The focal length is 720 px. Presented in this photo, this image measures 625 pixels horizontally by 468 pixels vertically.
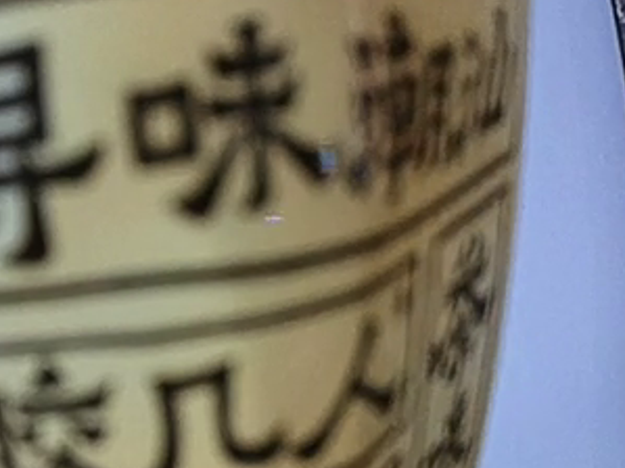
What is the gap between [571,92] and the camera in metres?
0.572

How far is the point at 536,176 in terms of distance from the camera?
57.7 centimetres

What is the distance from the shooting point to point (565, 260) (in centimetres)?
58.7

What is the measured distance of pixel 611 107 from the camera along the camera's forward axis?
0.578 metres

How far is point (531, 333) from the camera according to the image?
0.590 metres
